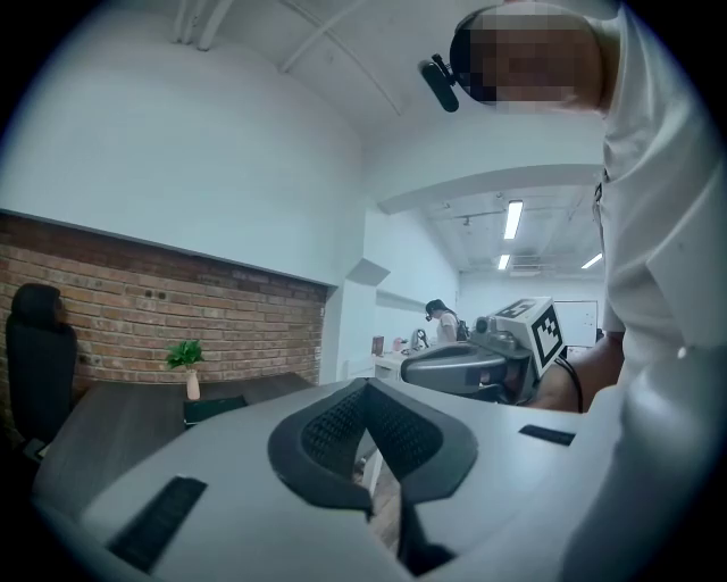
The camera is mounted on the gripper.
- depth to point column 453, row 319 (centimetres): 164
- viewer distance to point column 399, row 293 (centimetres): 208
- point column 442, row 225 depth (from camera) (centimetres): 325
- Distance (point column 399, row 293, point column 255, row 266) (centimetres): 162
- measured depth of point column 239, row 264 (centimetres): 80
